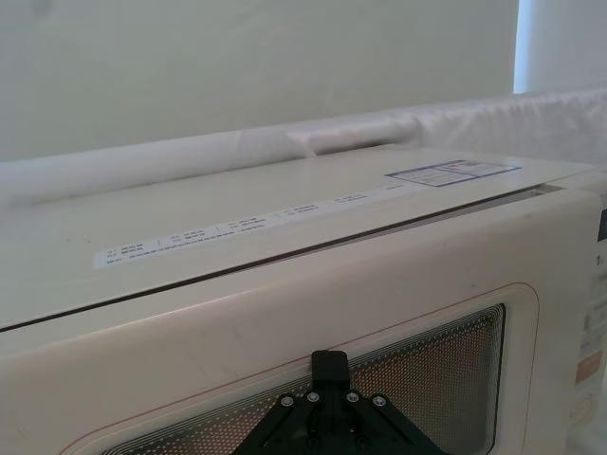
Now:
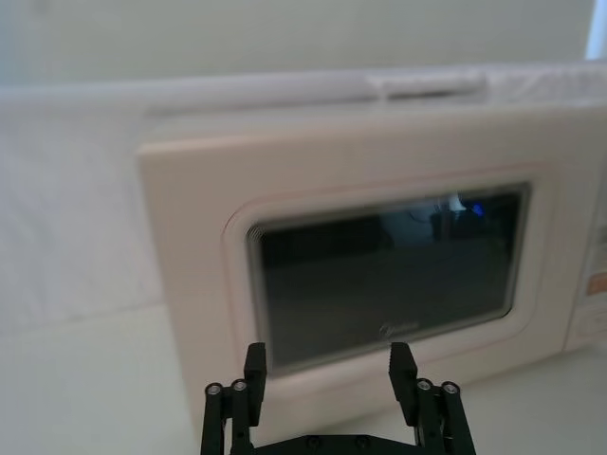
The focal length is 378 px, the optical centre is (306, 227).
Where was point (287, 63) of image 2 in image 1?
[200, 120]
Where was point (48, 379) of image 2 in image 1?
out of view
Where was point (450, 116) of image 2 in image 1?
[375, 246]
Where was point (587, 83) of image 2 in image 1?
[520, 118]
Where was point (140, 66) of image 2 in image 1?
[11, 139]
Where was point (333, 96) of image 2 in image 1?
[252, 159]
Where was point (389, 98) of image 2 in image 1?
[317, 154]
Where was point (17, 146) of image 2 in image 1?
out of view
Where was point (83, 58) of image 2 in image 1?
out of view
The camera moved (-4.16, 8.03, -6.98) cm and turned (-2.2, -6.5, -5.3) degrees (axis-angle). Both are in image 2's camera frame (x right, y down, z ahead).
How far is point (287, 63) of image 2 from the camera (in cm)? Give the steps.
Match in image 1: (200, 120)
Lens distortion: small
With the camera's turn undone = (200, 120) rotated by (2.2, 6.5, 5.3) degrees = (255, 100)
Disparity in y = 100 − 63 = 37 px
Pixels from centre = 100 − 227 = -127 px
Depth = (focal length × move down − pixels from centre × move ahead) / disparity = (378 × 8.03 − (-127) × (-6.98)) / 37 = (3035.34 − 886.46) / 37 = 2148.88 / 37 = 58.1 cm
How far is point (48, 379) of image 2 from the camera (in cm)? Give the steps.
Match in image 1: out of view, so can't triangulate
Depth ≈ 40.2 cm
